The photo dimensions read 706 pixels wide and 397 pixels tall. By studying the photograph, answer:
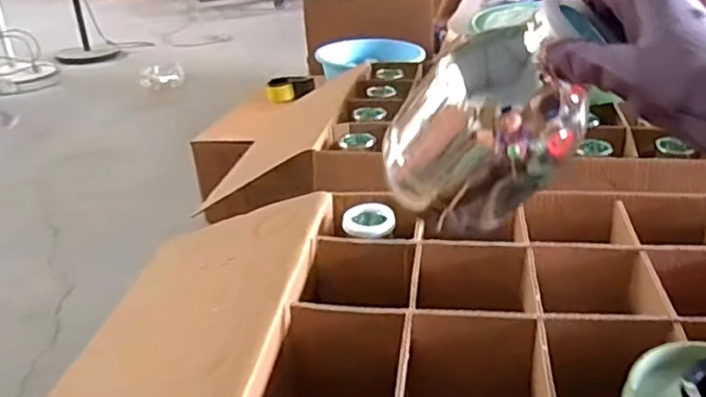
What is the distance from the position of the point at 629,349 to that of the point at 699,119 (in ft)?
0.941

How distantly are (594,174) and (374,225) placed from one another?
0.318m

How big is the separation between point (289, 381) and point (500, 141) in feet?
1.089

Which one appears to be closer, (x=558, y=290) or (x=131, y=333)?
(x=558, y=290)

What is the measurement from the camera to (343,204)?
748 mm

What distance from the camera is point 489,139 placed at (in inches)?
15.31

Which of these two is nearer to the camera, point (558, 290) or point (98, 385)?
point (558, 290)

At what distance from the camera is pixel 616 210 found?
0.697m

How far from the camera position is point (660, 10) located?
0.298m

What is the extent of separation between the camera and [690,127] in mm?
289

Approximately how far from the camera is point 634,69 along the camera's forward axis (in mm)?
296

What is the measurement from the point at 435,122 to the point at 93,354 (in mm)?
448

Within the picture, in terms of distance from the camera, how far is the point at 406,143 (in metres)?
0.425

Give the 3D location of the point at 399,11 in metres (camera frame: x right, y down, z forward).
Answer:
(0.189, -0.722, 2.414)

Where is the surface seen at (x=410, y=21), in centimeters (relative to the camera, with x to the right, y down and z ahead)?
(23.0, -69.0, 242.6)

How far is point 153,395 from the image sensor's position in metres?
0.694

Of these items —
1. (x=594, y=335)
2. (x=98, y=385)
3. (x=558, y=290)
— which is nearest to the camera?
(x=594, y=335)

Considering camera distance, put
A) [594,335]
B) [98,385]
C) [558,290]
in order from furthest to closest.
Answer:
[98,385]
[558,290]
[594,335]

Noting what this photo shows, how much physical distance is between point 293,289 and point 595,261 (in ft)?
0.972

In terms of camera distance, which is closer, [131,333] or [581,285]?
[581,285]

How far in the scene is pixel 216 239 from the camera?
73.0 centimetres

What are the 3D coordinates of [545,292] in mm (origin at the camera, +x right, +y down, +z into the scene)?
(189, 91, 599)

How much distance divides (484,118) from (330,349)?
1.049 ft
